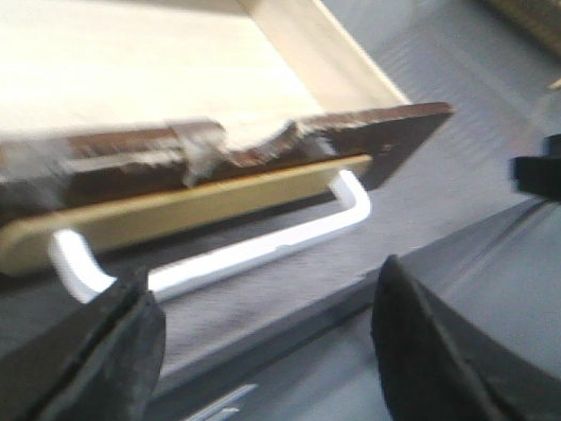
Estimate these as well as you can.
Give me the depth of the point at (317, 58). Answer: 37.9 centimeters.
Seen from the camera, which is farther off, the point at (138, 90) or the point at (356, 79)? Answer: The point at (356, 79).
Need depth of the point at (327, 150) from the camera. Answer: 25.5 centimeters.
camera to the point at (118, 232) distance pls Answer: 19.8 centimeters.
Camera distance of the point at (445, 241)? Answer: 56.4 centimeters.
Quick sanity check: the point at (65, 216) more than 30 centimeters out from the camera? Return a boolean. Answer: False
